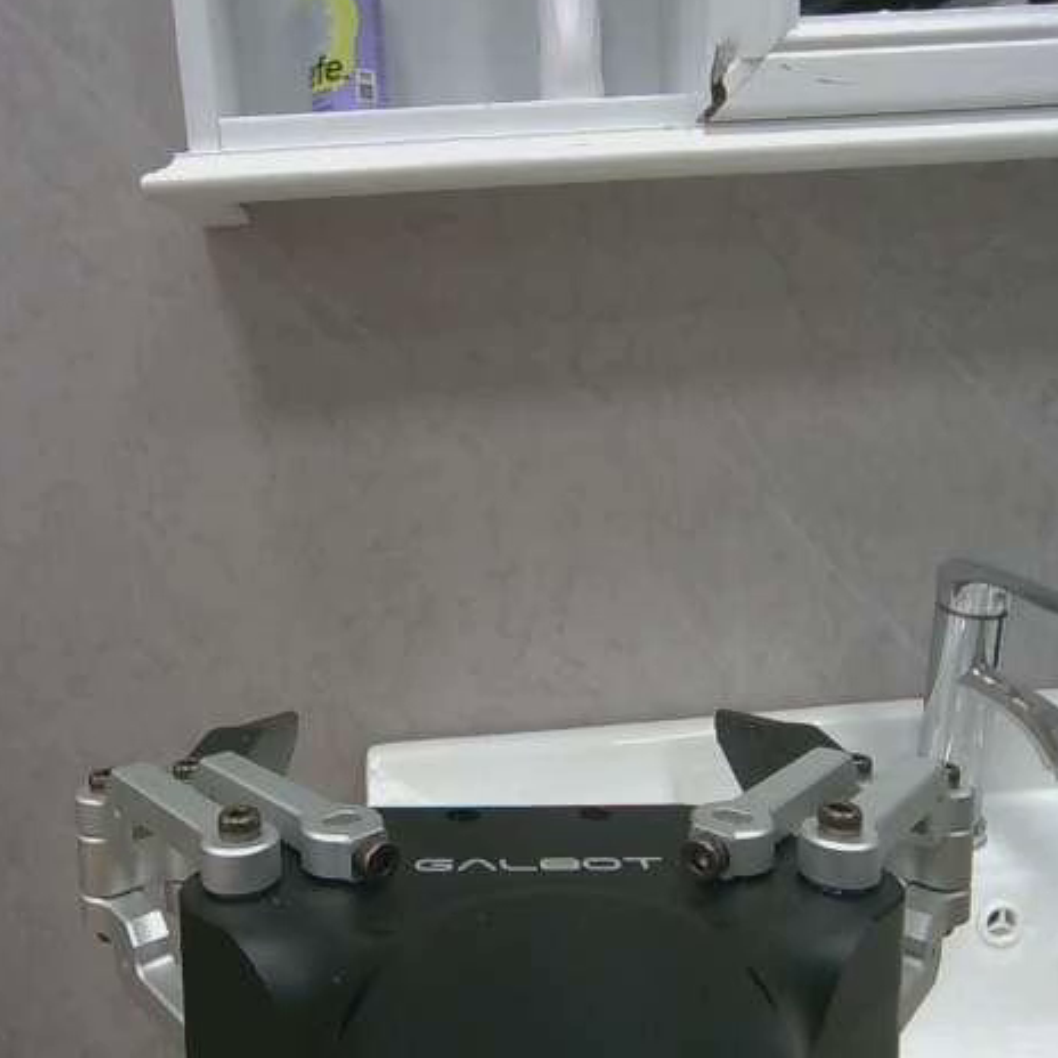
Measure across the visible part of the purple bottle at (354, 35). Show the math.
Physical size: about 4.1 cm
Opposite edges: (309, 38), (382, 34)
Apparent size = sqrt((382 - 309)^2 + (38 - 34)^2) = 73 px
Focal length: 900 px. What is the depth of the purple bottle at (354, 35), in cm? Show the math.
Distance from the camera = focal length * physical size / apparent size = 900 * 4.1 / 73 = 50.5 cm
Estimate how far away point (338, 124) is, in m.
0.48
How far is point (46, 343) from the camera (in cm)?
58.9
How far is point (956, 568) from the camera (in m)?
0.57
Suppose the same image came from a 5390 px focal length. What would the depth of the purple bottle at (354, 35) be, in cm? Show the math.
Distance from the camera = focal length * physical size / apparent size = 5390 * 4.1 / 73 = 302.7 cm
